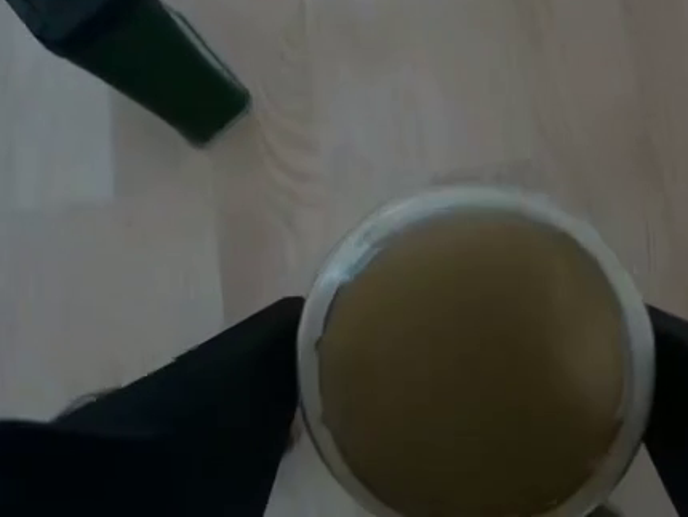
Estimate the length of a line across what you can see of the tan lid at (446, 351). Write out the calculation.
Actual span: about 5.7 cm
Endpoints: (298, 351), (653, 351)
Span in the image = 653 - 298 = 355 px
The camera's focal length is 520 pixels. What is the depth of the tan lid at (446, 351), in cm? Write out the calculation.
Depth = focal length * actual span / span in the image = 520 * 5.7 / 355 = 8.3 cm
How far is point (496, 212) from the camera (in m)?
0.085
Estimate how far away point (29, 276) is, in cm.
20.7
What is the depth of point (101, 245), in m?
0.207
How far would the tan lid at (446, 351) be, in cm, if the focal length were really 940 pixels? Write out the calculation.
Depth = focal length * actual span / span in the image = 940 * 5.7 / 355 = 15.1 cm
